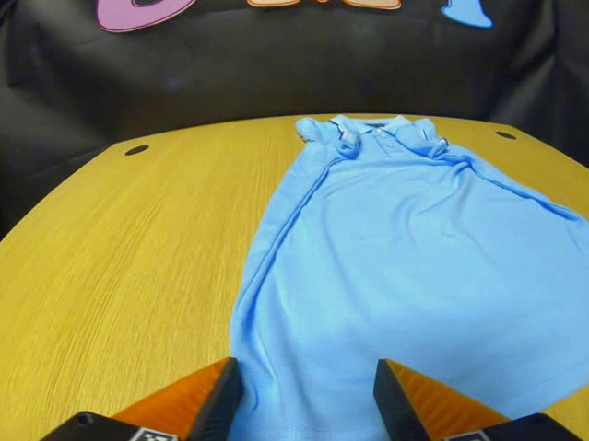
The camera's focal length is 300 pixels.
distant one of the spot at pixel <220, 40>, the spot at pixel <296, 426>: The spot at pixel <220, 40>
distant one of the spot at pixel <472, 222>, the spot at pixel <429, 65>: The spot at pixel <429, 65>
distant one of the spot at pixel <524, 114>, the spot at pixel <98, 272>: The spot at pixel <524, 114>
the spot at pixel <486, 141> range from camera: 46.7 cm
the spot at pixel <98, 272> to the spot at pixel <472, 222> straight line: 33.2 cm
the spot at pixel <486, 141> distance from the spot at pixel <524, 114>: 38.3 cm
